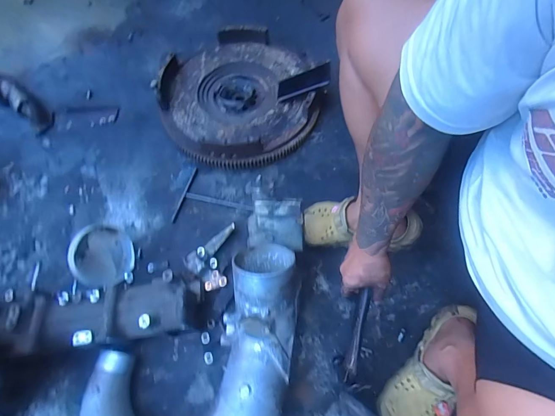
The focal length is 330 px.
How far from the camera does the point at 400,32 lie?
51.2 centimetres

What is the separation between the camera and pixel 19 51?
4.200ft

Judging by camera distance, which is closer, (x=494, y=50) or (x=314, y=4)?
(x=494, y=50)

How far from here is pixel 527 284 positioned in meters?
0.278

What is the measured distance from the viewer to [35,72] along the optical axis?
3.602 feet

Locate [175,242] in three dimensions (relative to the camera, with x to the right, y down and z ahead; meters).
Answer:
(-0.267, 0.089, 0.866)

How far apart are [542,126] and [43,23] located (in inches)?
62.60

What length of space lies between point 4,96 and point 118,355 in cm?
88.3

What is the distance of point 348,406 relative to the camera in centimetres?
55.7

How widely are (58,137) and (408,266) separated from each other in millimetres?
1075

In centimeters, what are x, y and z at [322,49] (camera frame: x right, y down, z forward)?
(15.4, -54.0, 111.0)

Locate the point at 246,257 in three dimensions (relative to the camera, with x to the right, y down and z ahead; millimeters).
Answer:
(-66, 105, 704)

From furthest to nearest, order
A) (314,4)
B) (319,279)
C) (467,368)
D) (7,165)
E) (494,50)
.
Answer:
(314,4)
(7,165)
(319,279)
(467,368)
(494,50)

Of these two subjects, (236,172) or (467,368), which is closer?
(467,368)

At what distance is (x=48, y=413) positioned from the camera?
2.367 feet

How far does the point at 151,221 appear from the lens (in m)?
0.908

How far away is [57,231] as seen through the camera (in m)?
0.909

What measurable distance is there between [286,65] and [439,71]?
0.805 meters

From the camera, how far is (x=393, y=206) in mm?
451

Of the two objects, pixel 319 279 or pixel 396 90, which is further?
pixel 319 279

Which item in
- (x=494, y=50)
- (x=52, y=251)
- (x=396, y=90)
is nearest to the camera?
(x=494, y=50)

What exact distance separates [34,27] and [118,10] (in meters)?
0.313

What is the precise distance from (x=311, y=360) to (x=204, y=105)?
734mm
